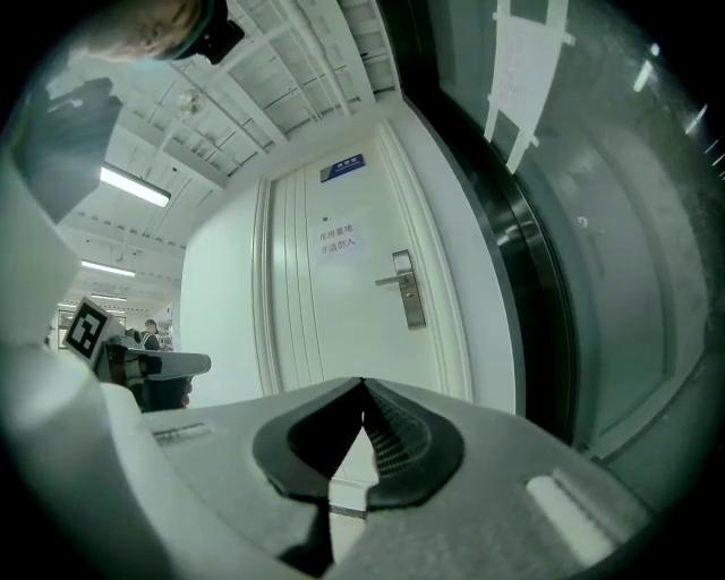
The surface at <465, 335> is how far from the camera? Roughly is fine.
about 56 cm

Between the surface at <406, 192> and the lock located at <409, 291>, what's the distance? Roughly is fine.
about 47 cm

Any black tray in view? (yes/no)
no

